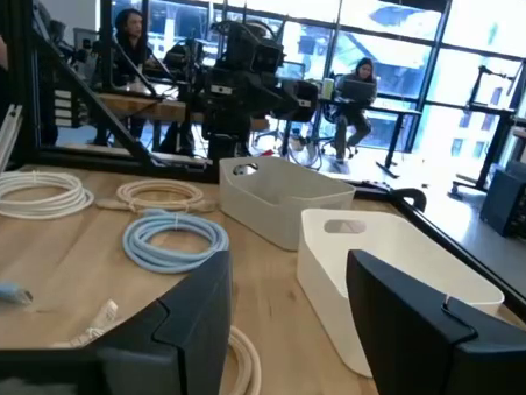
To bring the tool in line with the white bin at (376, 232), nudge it right.
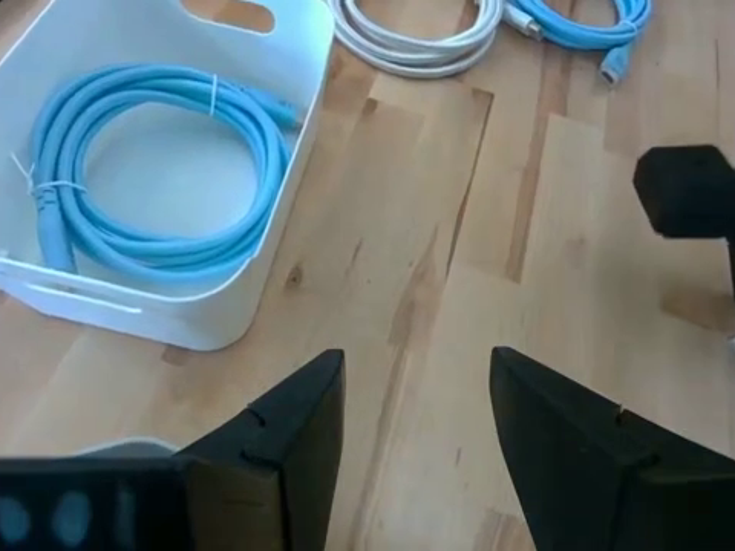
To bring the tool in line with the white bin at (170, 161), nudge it left.
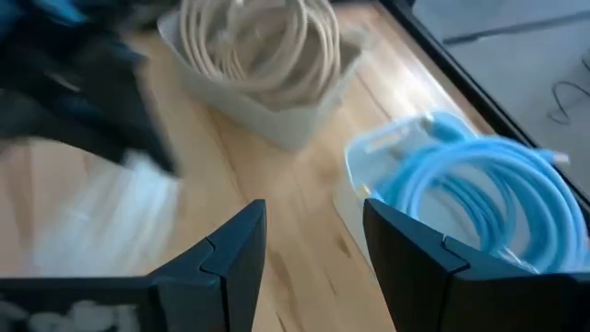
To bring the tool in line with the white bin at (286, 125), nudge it left.
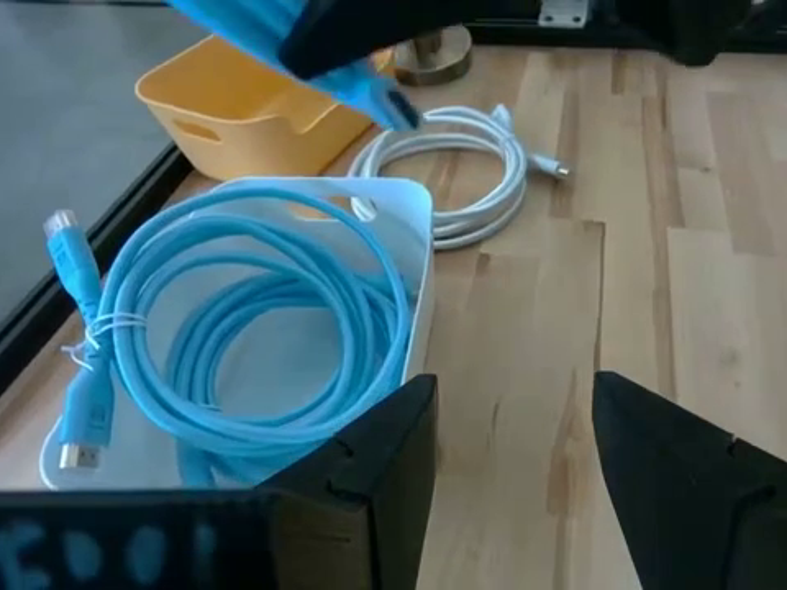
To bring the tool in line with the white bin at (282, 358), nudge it left.
